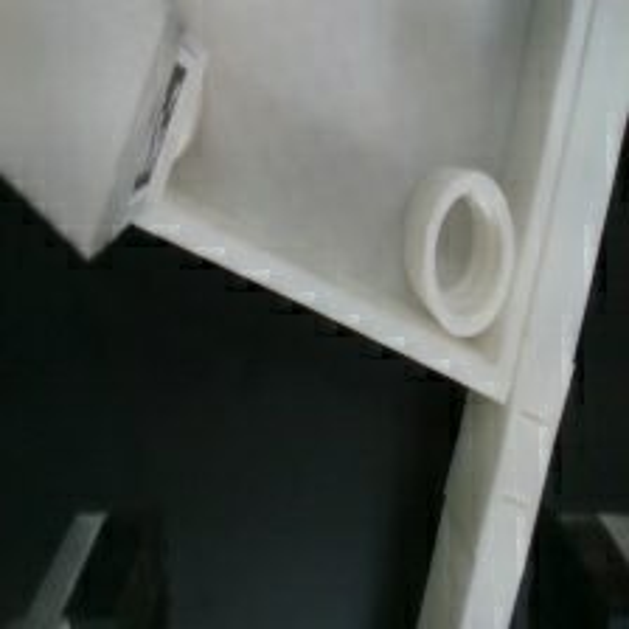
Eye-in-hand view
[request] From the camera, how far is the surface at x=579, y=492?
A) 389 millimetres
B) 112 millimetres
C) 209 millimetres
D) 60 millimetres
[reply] C)
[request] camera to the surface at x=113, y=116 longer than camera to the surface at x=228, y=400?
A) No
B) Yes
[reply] A)
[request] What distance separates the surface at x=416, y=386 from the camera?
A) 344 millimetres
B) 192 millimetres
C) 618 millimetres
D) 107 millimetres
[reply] B)
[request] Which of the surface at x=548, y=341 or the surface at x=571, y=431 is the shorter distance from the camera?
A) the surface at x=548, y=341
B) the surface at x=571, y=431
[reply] A)
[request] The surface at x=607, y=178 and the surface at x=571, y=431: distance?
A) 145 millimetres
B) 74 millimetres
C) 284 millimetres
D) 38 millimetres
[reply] B)
